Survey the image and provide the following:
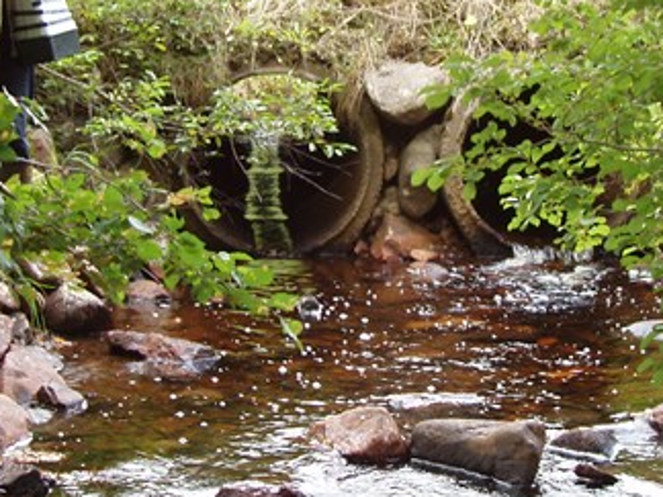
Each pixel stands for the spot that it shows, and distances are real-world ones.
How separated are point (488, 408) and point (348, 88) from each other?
4.37 m

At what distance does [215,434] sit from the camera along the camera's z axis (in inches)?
188

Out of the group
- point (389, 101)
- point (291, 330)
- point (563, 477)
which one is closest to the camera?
point (291, 330)

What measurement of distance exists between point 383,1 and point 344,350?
397 centimetres

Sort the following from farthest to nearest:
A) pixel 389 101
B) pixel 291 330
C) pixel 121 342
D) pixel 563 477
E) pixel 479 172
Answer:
pixel 389 101 > pixel 121 342 > pixel 563 477 > pixel 479 172 > pixel 291 330

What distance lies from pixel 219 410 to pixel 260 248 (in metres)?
4.53

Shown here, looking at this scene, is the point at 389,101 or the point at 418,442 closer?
the point at 418,442

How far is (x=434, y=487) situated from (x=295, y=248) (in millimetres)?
5301

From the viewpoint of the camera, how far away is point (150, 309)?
23.2ft

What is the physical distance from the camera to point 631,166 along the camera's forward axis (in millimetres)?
2628

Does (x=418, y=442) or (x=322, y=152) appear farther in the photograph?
(x=322, y=152)

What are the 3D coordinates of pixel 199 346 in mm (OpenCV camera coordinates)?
(-666, 491, 6053)

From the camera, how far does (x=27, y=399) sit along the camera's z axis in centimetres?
504

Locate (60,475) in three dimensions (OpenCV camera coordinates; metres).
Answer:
(-0.95, 0.79, 4.24)

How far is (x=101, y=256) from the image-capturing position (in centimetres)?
206

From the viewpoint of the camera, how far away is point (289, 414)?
508cm

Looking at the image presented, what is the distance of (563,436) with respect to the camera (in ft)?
15.6

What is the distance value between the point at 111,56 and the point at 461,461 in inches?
190

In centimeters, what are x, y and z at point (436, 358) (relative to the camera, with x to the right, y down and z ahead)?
(54, 56, 608)

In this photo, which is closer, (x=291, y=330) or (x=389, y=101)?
(x=291, y=330)

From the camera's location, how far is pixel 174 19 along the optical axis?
8.09m

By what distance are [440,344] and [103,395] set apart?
196 centimetres

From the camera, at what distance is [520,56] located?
2.85 meters
